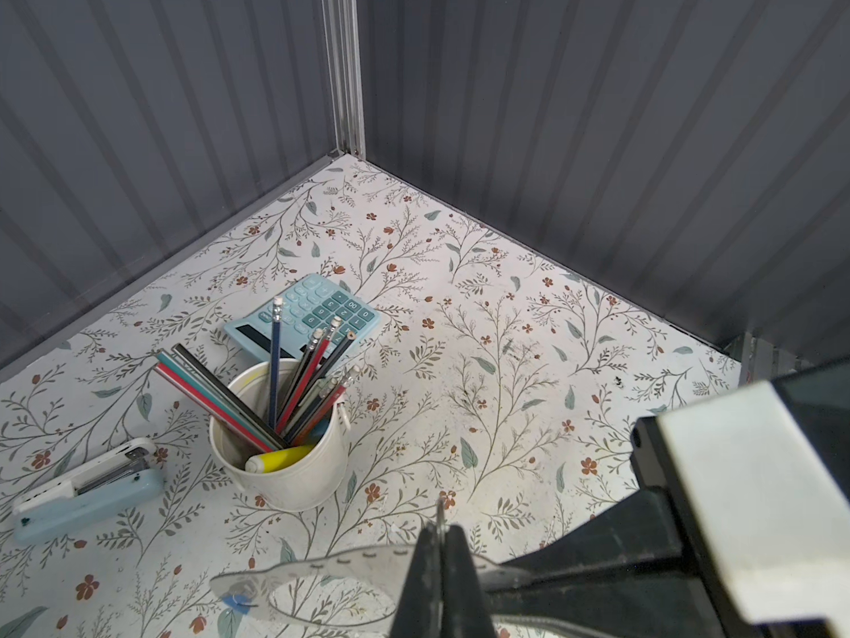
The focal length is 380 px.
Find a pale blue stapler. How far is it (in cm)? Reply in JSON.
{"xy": [115, 480], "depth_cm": 34.5}
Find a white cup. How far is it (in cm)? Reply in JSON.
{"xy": [297, 488], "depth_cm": 31.8}
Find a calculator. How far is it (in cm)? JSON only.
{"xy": [316, 300], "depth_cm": 48.9}
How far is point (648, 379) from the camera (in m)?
0.50
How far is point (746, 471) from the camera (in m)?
0.07
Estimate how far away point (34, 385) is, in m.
0.41
